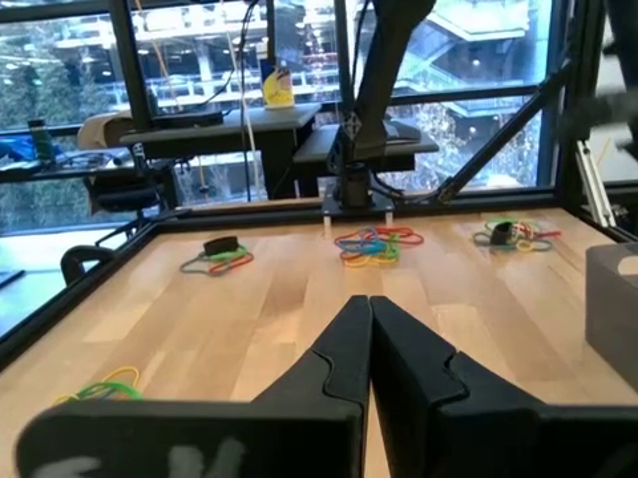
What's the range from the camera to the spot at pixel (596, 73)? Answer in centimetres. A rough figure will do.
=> Maybe 64 centimetres.
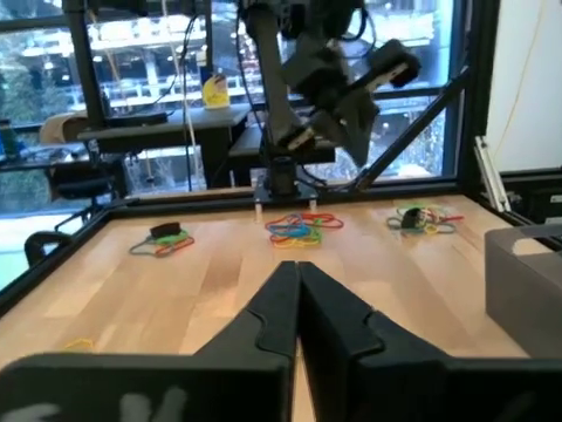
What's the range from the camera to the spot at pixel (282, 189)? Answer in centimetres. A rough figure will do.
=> Maybe 75 centimetres.
